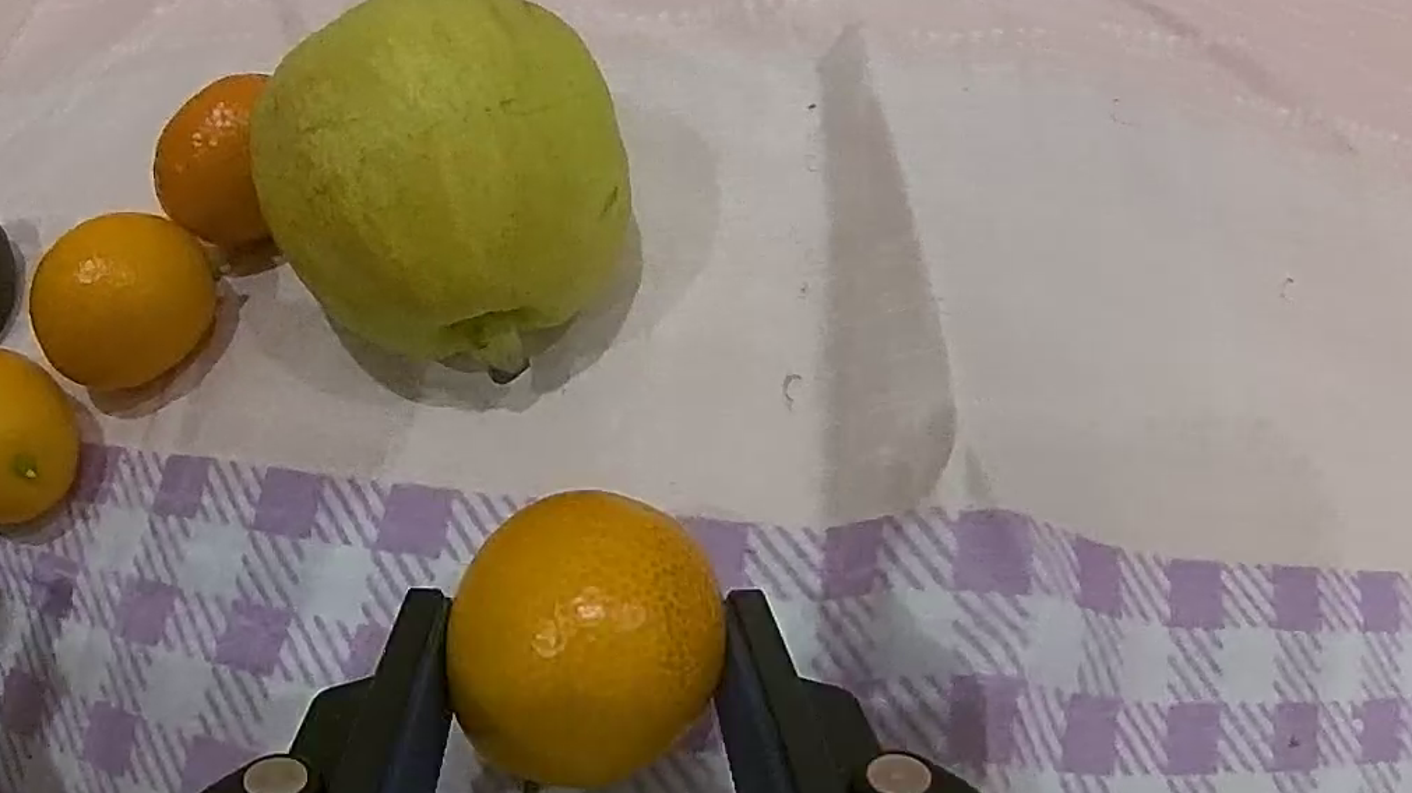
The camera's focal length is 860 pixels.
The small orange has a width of 4 centimeters.
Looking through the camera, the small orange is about 10 centimeters away.
